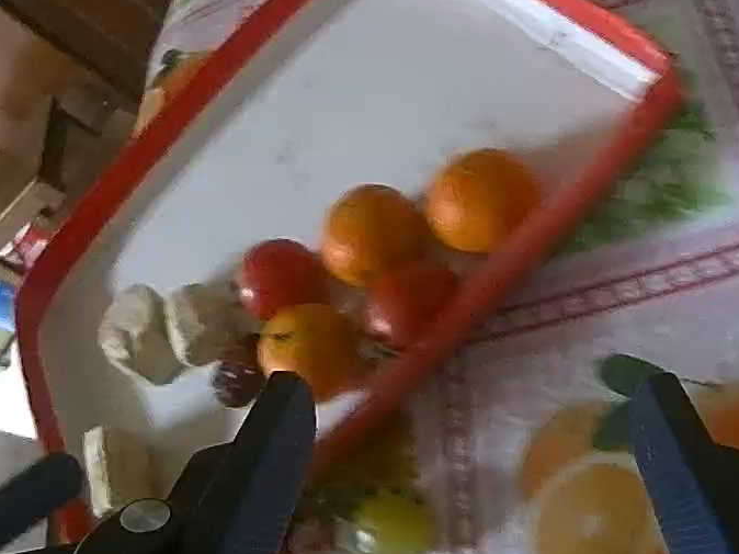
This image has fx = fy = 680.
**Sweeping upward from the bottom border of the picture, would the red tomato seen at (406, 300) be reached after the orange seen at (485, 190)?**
No

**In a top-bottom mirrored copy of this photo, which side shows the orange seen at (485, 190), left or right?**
Right

